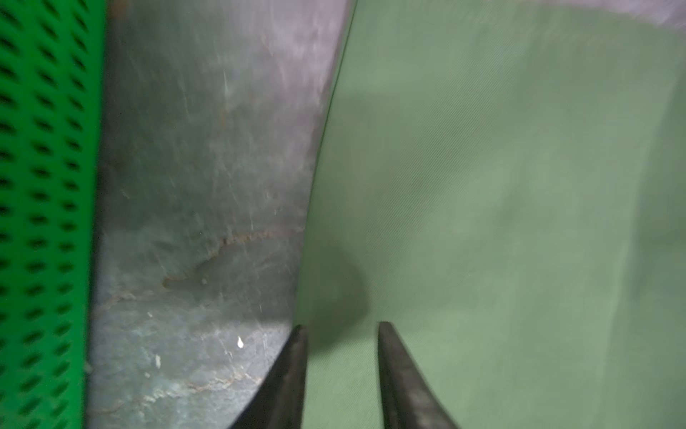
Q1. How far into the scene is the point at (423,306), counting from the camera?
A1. about 0.110m

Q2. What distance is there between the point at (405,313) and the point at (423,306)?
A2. about 0.009m

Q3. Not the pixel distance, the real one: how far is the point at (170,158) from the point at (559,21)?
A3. about 0.189m

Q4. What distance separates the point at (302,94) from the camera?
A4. about 0.111m

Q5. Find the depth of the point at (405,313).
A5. about 0.111m

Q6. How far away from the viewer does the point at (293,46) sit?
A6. about 0.111m

